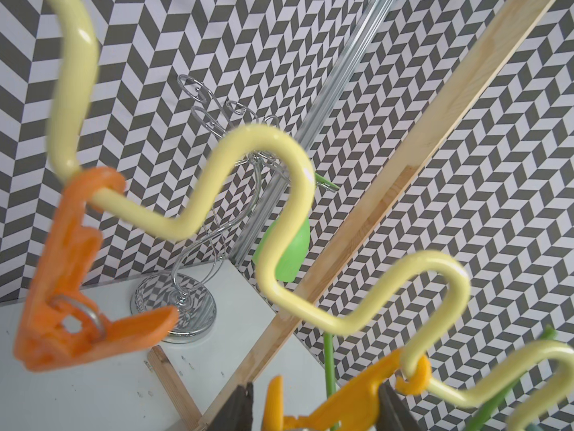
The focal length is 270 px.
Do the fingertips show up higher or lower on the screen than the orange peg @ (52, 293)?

Lower

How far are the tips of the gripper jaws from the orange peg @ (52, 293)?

Around 8.7 cm

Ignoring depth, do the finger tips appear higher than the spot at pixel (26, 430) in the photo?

Yes

